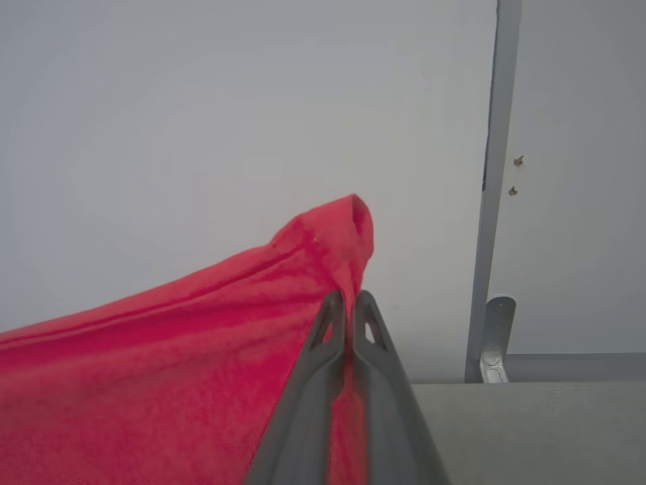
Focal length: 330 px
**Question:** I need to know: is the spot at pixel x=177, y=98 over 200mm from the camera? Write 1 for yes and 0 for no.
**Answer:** 1

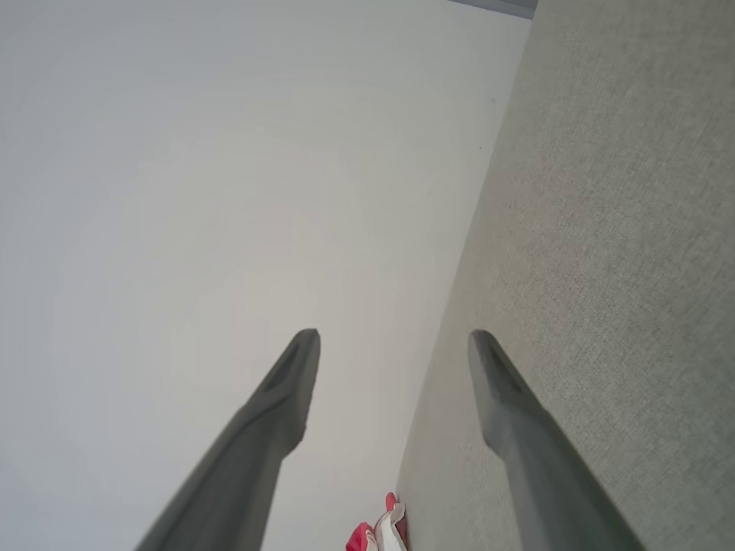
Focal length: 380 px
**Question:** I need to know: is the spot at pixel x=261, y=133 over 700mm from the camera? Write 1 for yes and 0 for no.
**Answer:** 0

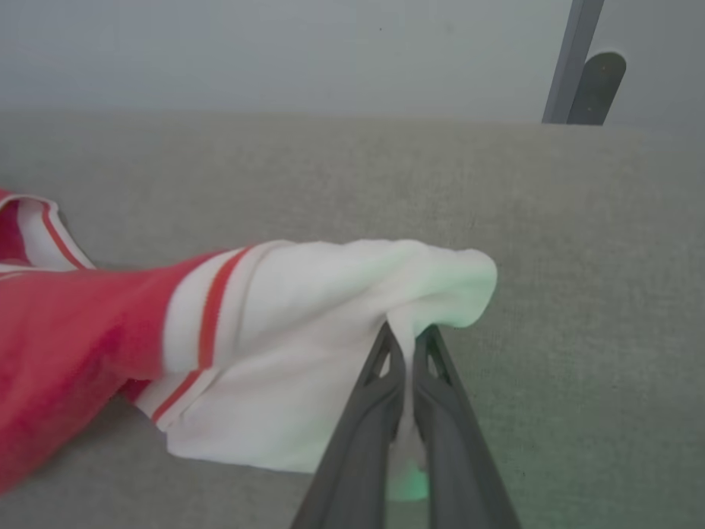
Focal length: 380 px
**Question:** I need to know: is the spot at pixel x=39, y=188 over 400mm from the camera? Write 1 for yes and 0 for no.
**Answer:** 0

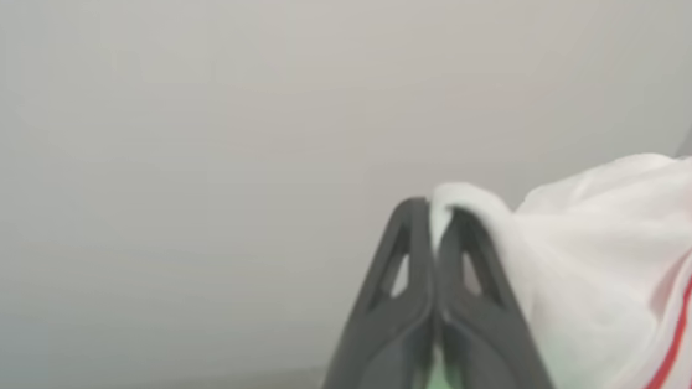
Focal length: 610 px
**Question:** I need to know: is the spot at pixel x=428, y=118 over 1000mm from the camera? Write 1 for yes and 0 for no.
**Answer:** 0

